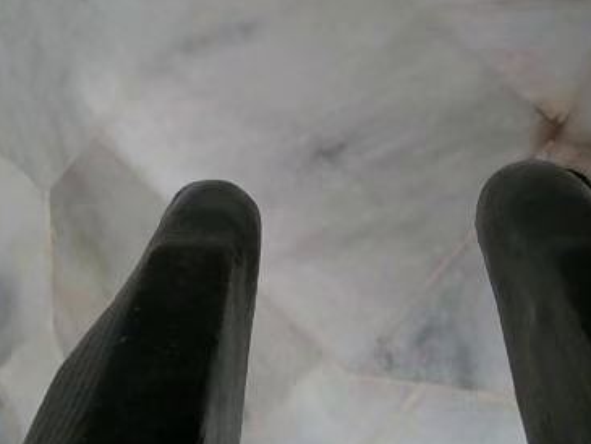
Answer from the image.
Which would the camera see as farther away: the spot at pixel column 590, row 170 or the spot at pixel column 122, row 78?

the spot at pixel column 122, row 78

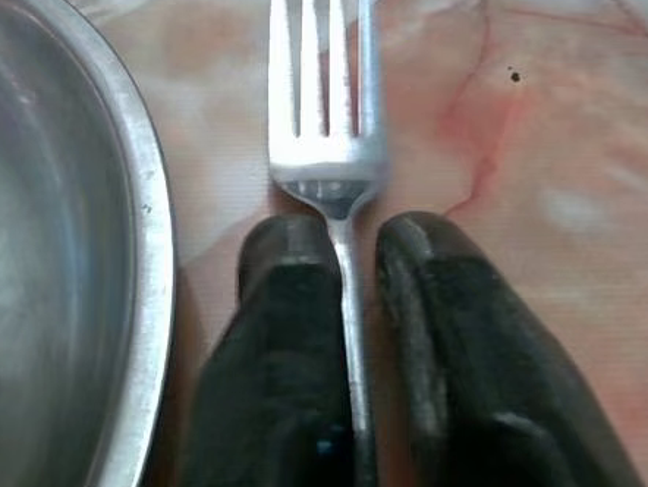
Which would the camera see as farther away: the spot at pixel column 37, row 8 or the spot at pixel column 609, row 122?

the spot at pixel column 609, row 122

